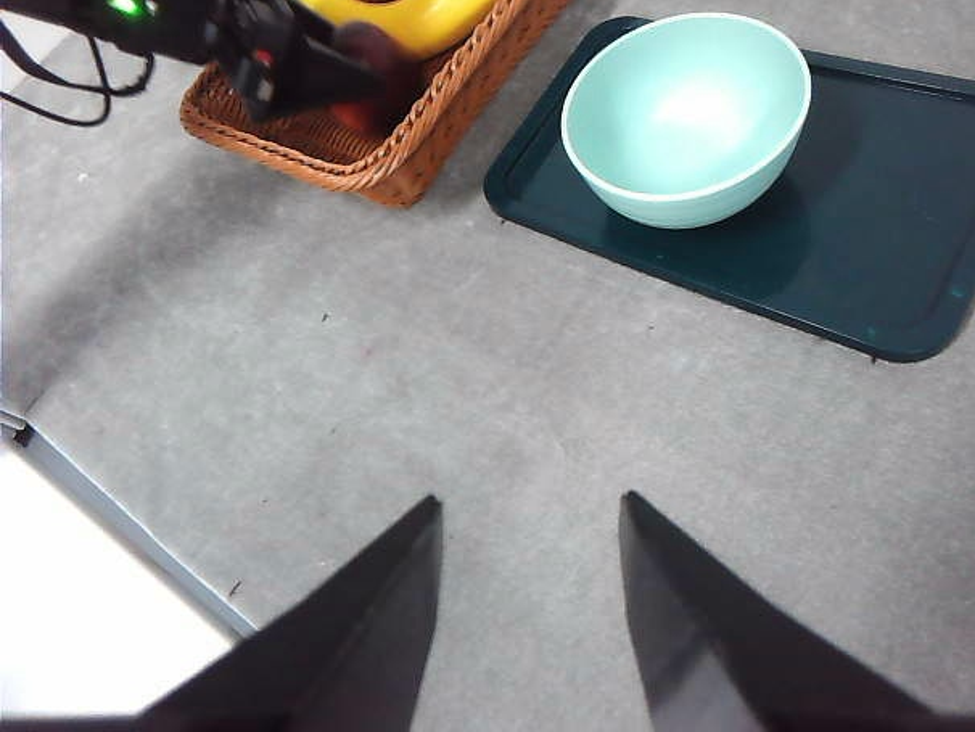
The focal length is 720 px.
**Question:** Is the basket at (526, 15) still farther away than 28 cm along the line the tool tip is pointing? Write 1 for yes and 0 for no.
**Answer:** 1

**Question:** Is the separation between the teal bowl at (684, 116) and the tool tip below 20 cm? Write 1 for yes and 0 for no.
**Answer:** 0

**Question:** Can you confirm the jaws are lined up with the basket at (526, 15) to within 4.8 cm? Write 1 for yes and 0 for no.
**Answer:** 0

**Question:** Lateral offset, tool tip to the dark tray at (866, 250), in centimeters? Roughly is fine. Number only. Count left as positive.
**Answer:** -16

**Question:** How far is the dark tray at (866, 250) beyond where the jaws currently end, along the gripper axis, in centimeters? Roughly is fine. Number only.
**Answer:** 24

